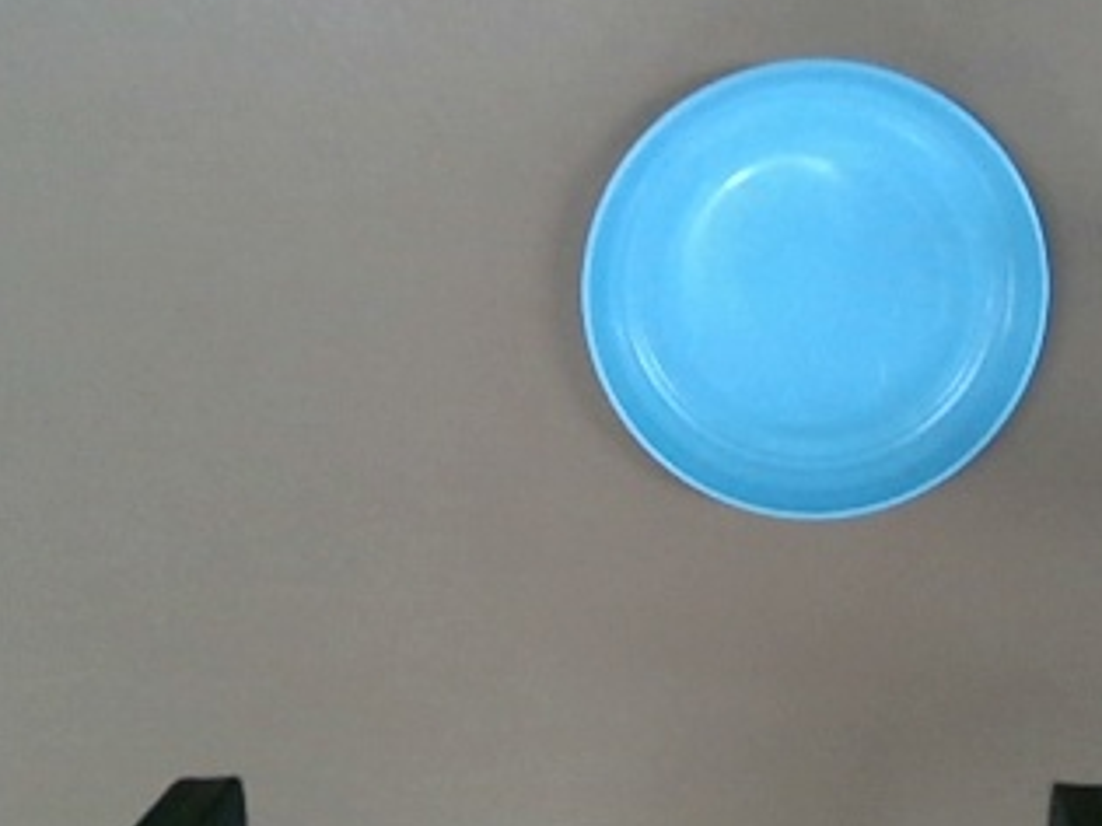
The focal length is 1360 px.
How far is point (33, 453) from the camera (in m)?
0.624
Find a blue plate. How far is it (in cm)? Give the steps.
Location: (816, 250)
Edge pixels: (585, 288), (1047, 288)
Size in the image = 1047 - 585 = 462 px
True size: about 19.8 cm
Depth = focal length * true size / size in the image = 1360 * 19.8 / 462 = 58.3 cm
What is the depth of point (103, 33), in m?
0.583
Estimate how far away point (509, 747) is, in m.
0.656
